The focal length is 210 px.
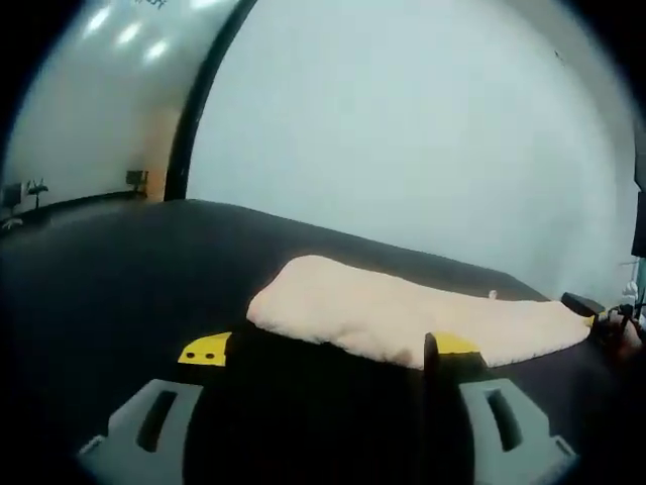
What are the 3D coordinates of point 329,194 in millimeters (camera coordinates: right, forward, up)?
(3, 563, 127)

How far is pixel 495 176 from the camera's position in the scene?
1.711 ft

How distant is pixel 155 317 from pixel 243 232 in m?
0.25

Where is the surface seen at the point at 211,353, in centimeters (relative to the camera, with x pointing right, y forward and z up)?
(-4.7, 6.8, -4.4)

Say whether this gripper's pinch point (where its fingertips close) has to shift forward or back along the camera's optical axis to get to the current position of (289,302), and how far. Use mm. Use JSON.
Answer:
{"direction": "forward", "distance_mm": 36}

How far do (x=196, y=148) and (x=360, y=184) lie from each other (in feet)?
1.70

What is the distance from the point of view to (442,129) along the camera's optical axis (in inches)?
19.66

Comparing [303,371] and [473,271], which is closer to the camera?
[303,371]

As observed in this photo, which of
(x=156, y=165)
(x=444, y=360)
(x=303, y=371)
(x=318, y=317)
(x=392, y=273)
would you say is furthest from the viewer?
(x=156, y=165)

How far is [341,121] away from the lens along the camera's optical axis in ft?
1.67

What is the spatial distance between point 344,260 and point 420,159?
0.40 metres

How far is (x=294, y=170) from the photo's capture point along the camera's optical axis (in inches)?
21.57

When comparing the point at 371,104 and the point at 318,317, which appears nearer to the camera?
the point at 318,317

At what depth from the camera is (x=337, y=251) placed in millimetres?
383

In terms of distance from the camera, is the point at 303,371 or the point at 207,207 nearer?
the point at 303,371

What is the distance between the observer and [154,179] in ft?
1.51

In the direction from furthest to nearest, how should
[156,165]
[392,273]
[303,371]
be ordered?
1. [156,165]
2. [392,273]
3. [303,371]

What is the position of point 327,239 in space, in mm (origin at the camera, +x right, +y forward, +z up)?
(-2, 448, 5)

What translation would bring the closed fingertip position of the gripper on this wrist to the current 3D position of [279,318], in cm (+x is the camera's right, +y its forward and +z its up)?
(-3.3, 2.0, -0.4)

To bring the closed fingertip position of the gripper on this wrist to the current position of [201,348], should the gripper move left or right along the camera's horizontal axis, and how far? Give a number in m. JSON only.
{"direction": "left", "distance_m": 0.050}

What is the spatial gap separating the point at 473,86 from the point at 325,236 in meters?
0.71

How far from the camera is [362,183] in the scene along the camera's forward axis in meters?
0.55

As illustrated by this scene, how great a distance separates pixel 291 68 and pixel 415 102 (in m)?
0.37

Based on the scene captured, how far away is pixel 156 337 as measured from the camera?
93 millimetres

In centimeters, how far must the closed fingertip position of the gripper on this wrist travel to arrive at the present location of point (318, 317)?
2.8

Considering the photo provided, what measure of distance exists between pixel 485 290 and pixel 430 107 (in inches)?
20.12

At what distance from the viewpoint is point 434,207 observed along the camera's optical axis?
1.839 feet
